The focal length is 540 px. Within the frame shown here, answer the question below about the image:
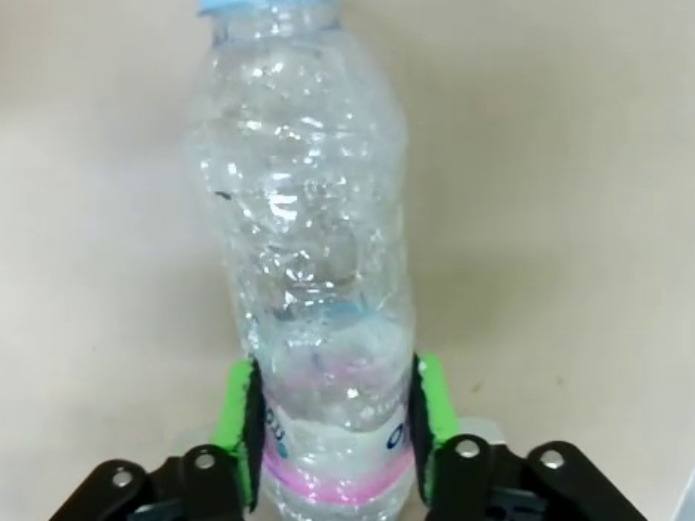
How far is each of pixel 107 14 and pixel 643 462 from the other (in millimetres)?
280

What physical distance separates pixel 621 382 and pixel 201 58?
0.192m

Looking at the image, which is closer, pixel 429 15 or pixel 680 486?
pixel 429 15

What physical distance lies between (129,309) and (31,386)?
6.1cm

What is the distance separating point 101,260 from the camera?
16.2cm

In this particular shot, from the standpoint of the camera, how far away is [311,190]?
0.108 m

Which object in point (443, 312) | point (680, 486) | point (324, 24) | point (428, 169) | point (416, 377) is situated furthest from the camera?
point (680, 486)

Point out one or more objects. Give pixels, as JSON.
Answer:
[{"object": "small pink-labelled clear bottle", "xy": [308, 256]}]

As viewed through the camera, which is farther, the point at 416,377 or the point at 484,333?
the point at 484,333

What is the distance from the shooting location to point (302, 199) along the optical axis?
0.109m

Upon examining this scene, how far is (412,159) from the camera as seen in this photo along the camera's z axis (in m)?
0.153

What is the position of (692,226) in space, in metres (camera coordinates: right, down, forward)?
(0.125, -0.012, 0.168)

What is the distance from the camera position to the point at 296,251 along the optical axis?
11.3 cm

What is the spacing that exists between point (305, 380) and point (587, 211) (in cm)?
10.5

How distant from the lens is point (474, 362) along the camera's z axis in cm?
18.6

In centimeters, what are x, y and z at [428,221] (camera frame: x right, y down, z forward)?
(2.4, -1.2, 16.2)

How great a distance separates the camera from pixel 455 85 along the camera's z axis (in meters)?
0.145

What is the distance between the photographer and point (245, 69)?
10.5 cm
